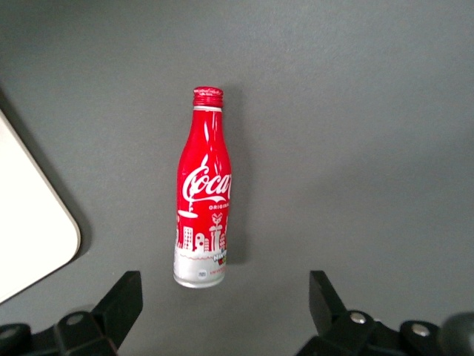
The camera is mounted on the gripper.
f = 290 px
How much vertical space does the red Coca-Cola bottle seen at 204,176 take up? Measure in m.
0.053 meters
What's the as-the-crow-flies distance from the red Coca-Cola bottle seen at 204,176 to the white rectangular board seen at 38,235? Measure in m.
0.222 meters
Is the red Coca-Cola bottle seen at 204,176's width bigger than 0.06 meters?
no
